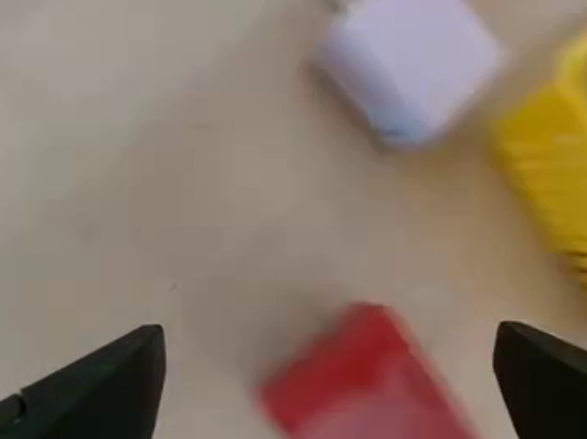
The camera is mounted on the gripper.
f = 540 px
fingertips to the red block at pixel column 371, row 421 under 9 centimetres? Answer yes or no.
Yes
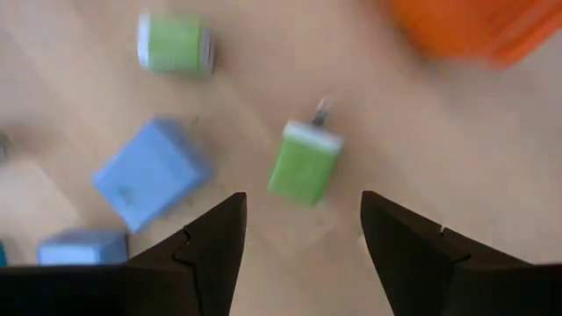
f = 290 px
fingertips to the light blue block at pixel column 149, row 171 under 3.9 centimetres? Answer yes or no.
No
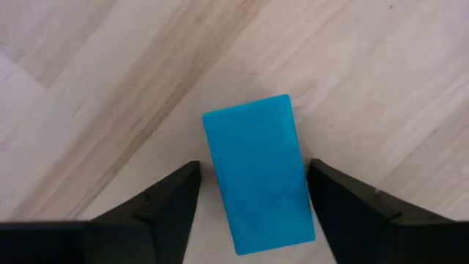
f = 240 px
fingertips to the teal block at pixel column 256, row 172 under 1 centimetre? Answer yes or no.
No
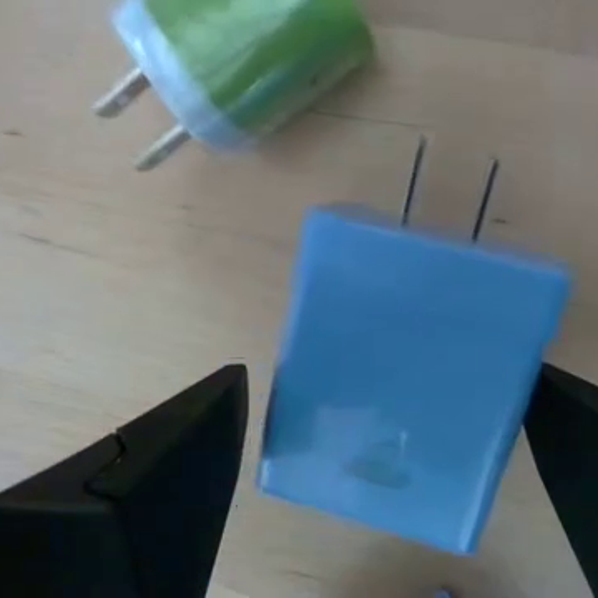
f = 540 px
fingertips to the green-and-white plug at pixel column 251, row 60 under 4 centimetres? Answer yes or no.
No
